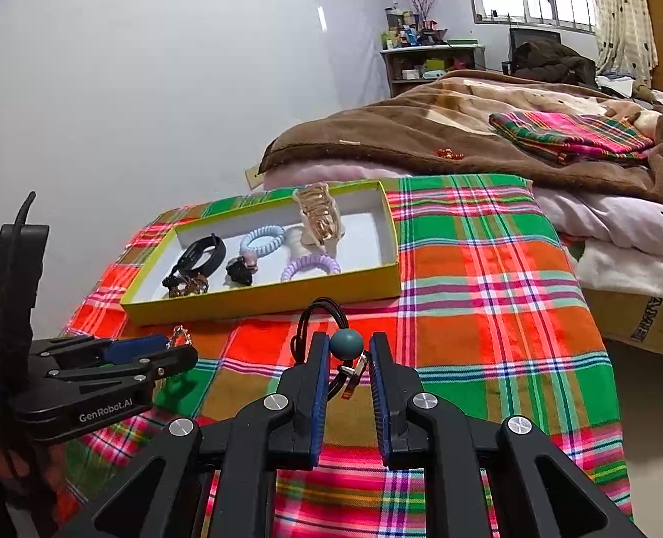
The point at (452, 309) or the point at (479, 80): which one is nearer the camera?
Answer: point at (452, 309)
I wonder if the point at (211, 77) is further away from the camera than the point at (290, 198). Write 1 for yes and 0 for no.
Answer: 1
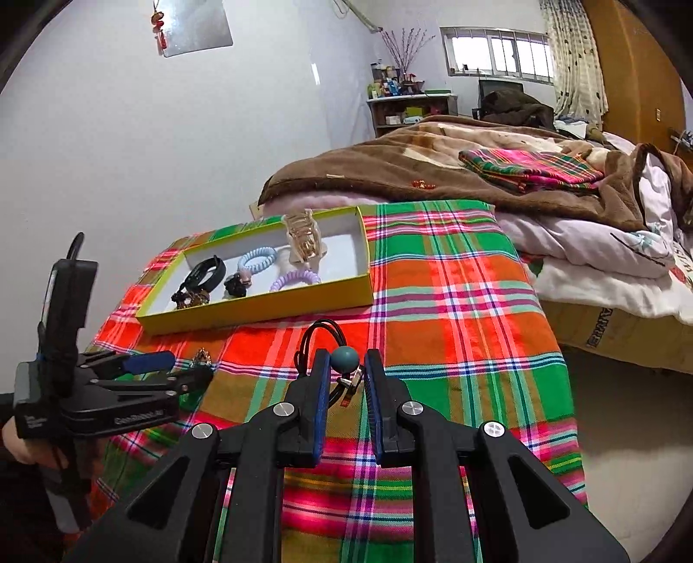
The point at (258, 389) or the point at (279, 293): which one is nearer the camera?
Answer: point at (258, 389)
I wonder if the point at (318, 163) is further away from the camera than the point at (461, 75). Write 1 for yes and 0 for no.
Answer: 0
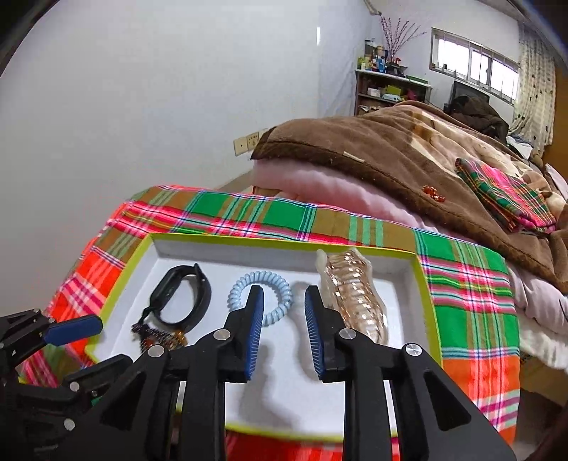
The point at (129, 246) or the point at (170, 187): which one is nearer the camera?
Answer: point at (129, 246)
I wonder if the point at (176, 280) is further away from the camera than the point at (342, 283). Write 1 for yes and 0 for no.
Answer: 1
